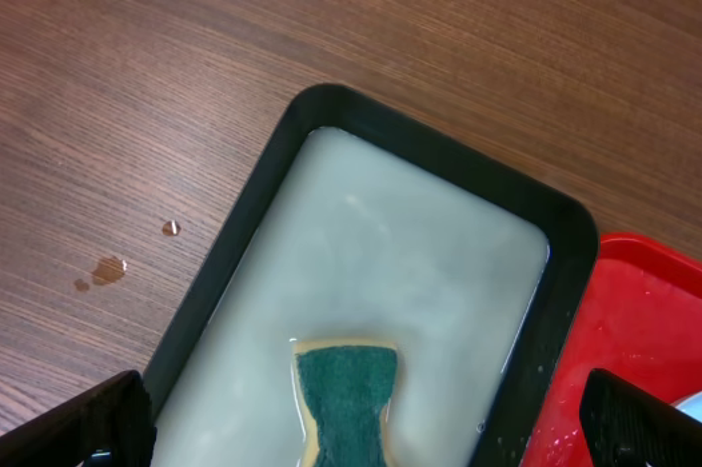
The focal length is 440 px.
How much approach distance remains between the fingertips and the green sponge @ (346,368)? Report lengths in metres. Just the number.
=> 0.098
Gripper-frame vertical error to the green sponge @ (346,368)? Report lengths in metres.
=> down: 0.082
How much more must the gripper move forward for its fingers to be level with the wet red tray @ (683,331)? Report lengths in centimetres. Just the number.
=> 15.0
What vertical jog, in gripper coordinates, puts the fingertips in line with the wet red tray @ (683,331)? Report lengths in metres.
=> down: 0.100
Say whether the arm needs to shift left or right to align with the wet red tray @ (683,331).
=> right
